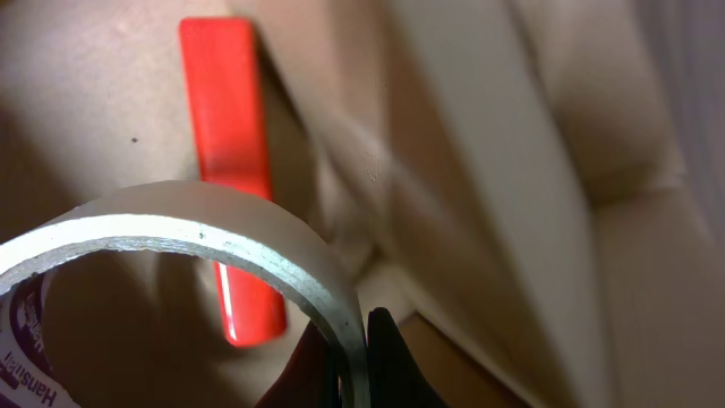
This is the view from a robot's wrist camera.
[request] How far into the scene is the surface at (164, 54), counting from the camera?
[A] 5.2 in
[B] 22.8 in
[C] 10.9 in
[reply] [A] 5.2 in
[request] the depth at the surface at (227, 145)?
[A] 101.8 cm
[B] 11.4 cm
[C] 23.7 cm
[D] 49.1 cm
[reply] [B] 11.4 cm
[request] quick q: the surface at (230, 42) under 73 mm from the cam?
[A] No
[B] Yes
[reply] [A] No
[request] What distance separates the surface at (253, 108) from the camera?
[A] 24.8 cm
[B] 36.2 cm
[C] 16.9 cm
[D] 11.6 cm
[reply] [D] 11.6 cm
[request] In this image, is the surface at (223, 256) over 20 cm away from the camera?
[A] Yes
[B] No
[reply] [B] No
